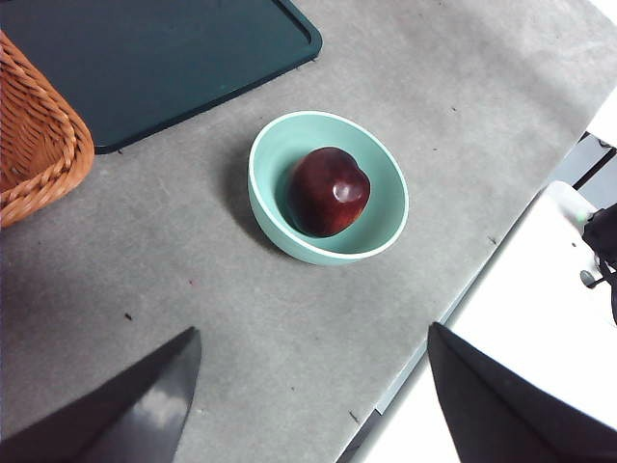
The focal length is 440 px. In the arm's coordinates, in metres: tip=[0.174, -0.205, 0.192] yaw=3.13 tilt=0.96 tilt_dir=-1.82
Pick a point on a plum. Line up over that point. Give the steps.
Plum: pixel (329, 192)
Going straight down, the gripper lands at: (227, 429)
Error right in the image ≈ 0.047 m
Error up in the image ≈ 0.147 m
Image right, in the arm's axes = (cos(yaw), sin(yaw)) = (cos(3.13), sin(3.13)) = (-1.000, 0.012)
Image up, in the arm's axes = (-sin(yaw), cos(yaw)) = (-0.012, -1.000)
Move = error right × image right + error up × image up = 0.047 × (-1.000, 0.012) + 0.147 × (-0.012, -1.000) = (-0.049, -0.146) m
New position = tip + move = (0.174, -0.205) + (-0.049, -0.146) = (0.125, -0.351) m
Length of the move = √((-0.049)² + (-0.146)²) = 0.154 m
Lined up already (within 0.02 m)? 0.154 ≥ 0.02, so no
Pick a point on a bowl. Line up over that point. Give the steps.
Bowl: pixel (281, 160)
Going straight down, the gripper lands at: (227, 429)
Error right in the image ≈ 0.019 m
Error up in the image ≈ 0.196 m
Image right, in the arm's axes = (cos(yaw), sin(yaw)) = (cos(3.13), sin(3.13)) = (-1.000, 0.012)
Image up, in the arm's axes = (-sin(yaw), cos(yaw)) = (-0.012, -1.000)
Move = error right × image right + error up × image up = 0.019 × (-1.000, 0.012) + 0.196 × (-0.012, -1.000) = (-0.021, -0.196) m
New position = tip + move = (0.174, -0.205) + (-0.021, -0.196) = (0.153, -0.401) m
Length of the move = √((-0.021)² + (-0.196)²) = 0.197 m
Lined up already (within 0.02 m)? 0.197 ≥ 0.02, so no
